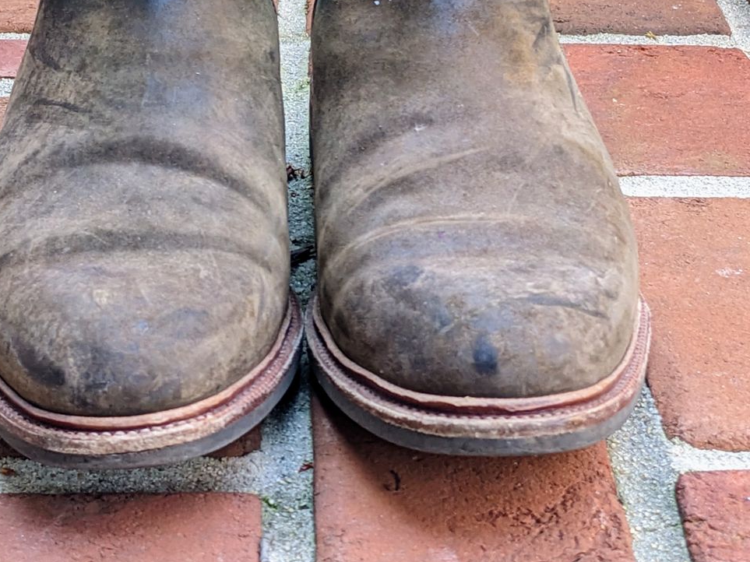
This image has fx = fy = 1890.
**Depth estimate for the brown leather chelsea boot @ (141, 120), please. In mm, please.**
About 695 mm.

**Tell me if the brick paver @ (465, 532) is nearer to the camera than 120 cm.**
Yep.

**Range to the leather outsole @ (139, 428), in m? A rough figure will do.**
About 0.60 m.

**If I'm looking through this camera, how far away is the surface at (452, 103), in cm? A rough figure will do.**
About 70 cm.

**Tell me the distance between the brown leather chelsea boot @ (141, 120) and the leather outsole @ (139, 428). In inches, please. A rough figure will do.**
About 5 in.

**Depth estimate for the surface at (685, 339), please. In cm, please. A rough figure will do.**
About 69 cm.

